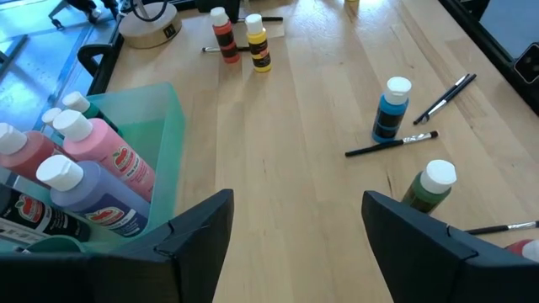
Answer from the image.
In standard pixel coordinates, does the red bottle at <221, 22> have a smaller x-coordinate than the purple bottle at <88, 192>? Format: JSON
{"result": "no"}

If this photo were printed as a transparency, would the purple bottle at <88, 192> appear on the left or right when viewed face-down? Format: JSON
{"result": "right"}

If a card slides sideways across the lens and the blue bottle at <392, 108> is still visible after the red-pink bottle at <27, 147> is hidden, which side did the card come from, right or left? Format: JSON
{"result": "left"}

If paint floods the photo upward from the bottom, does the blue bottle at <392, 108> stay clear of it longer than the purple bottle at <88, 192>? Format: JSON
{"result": "yes"}

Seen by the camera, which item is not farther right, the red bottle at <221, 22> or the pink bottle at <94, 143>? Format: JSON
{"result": "the pink bottle"}

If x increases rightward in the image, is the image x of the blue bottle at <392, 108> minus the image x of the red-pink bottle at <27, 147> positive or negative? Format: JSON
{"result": "positive"}

